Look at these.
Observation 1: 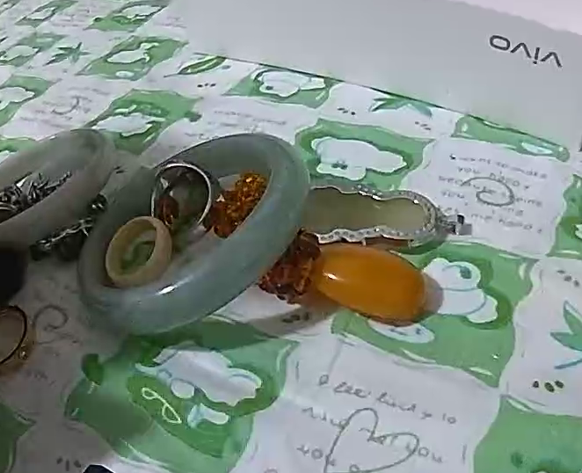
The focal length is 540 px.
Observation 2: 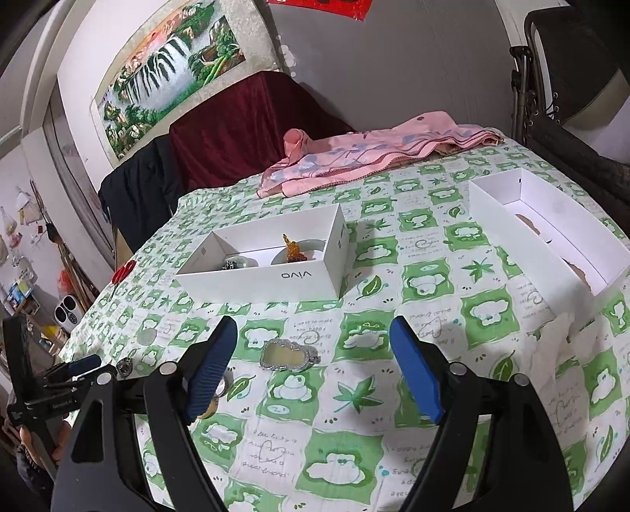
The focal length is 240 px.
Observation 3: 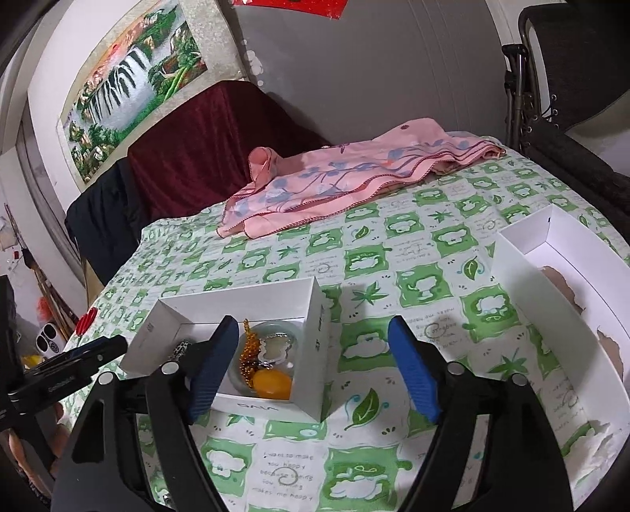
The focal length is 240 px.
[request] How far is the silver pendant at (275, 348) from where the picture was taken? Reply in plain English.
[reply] Its depth is about 17.0 cm.
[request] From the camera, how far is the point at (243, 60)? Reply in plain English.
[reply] It's roughly 50.9 cm from the lens.
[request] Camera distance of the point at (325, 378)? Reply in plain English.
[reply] 15.1 cm from the camera.
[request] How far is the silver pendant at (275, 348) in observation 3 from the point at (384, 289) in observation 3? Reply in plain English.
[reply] 10.1 cm or so.
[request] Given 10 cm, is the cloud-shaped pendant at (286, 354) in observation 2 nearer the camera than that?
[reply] nope
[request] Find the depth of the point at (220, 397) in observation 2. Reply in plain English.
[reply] I'd estimate 15.9 cm.
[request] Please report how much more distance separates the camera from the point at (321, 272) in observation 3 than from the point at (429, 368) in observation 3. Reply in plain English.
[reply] I'd say 17.3 cm.
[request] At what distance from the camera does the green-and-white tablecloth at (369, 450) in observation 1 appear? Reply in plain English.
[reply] Maybe 10.9 cm.
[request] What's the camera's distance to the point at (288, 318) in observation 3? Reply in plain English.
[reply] 19.9 cm, roughly.
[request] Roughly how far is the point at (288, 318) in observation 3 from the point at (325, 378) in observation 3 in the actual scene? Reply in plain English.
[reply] Best guess: 6.4 cm.
